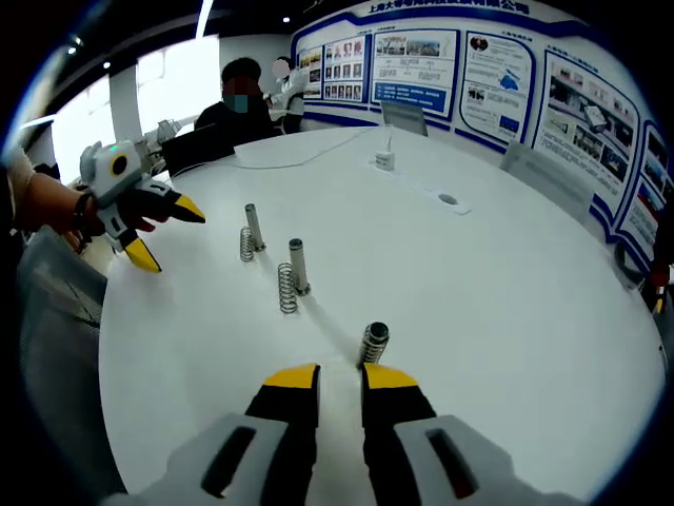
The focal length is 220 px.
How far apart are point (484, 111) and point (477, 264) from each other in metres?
2.000

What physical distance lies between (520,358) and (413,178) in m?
0.401

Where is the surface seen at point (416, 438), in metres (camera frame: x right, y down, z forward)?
(0.019, 0.045, 0.041)

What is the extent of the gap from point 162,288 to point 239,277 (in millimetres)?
105

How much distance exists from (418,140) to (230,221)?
0.833 metres

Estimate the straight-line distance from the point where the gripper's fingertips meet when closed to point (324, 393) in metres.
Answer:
0.040

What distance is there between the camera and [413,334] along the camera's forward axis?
0.585 ft

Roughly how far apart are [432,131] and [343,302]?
7.780 feet

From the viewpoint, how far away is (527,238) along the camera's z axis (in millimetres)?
306

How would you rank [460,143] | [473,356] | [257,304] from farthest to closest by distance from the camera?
[460,143] → [257,304] → [473,356]

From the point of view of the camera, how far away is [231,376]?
0.466 ft

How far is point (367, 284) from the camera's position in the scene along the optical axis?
0.720ft

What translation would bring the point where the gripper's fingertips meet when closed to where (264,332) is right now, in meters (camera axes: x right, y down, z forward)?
(-0.069, -0.001, 0.049)

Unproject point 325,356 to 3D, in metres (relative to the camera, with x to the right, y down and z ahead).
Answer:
(-0.012, 0.075, 0.163)

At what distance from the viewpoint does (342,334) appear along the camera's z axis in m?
0.178

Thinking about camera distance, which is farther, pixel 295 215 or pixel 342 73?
pixel 342 73

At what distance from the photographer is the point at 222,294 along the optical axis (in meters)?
0.201

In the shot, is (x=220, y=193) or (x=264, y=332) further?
(x=220, y=193)

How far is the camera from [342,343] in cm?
17.2

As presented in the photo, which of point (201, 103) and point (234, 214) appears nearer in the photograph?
point (234, 214)

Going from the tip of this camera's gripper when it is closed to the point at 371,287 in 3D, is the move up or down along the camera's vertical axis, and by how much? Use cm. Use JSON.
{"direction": "up", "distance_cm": 3.6}

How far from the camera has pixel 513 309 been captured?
0.638 feet

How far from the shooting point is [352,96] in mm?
2509

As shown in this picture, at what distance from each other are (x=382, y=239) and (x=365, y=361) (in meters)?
0.168

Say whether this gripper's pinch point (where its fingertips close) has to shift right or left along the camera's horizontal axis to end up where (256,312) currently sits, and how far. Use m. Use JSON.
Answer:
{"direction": "left", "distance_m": 0.081}

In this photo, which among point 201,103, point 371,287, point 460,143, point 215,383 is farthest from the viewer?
point 201,103

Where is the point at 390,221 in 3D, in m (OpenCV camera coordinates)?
(0.069, -0.055, 0.305)
